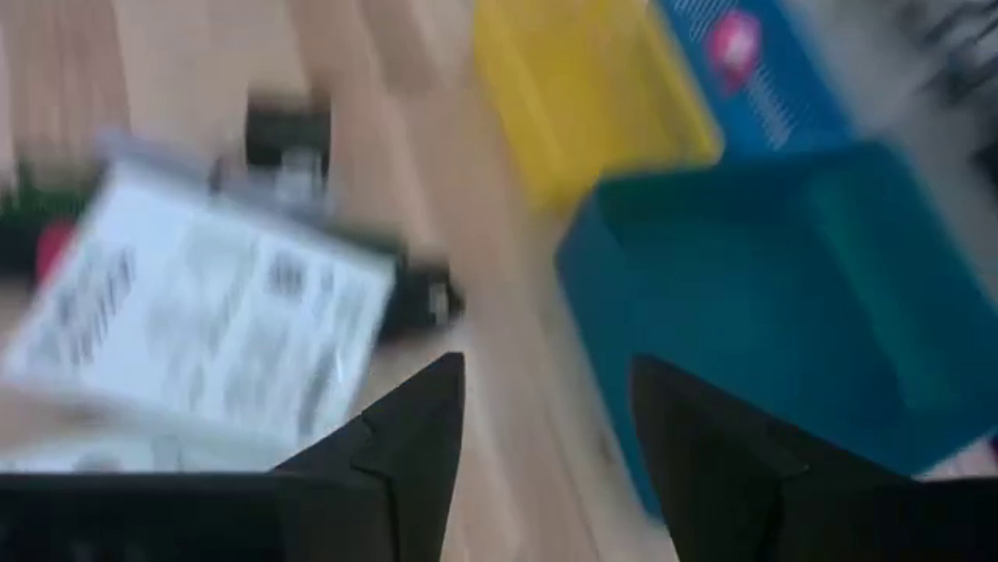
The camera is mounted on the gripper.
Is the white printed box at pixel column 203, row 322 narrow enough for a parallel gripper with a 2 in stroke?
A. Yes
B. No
B
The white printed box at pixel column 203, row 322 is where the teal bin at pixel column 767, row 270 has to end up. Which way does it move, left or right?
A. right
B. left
B
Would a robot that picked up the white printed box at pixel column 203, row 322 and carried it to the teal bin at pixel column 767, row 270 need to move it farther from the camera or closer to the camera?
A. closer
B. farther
B
